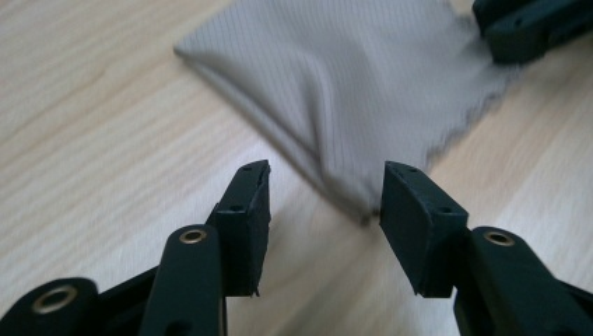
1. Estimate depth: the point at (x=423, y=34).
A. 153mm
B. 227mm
A
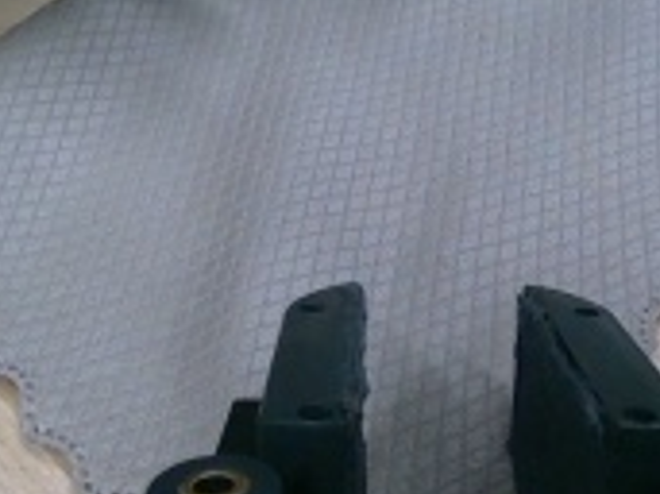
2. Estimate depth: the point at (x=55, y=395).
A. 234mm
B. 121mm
B
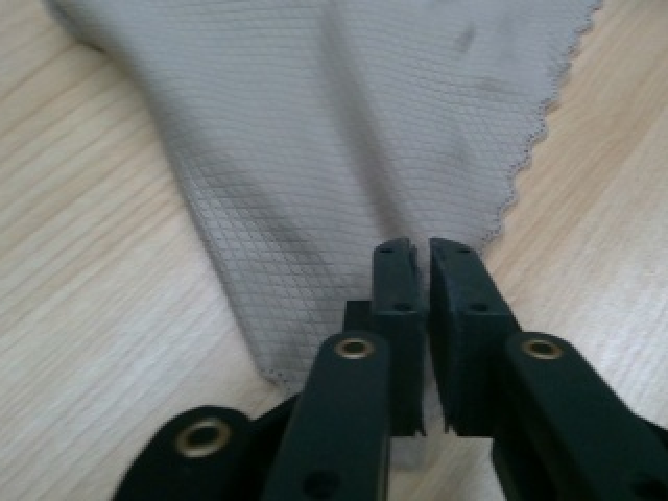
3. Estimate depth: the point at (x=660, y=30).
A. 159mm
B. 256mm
A
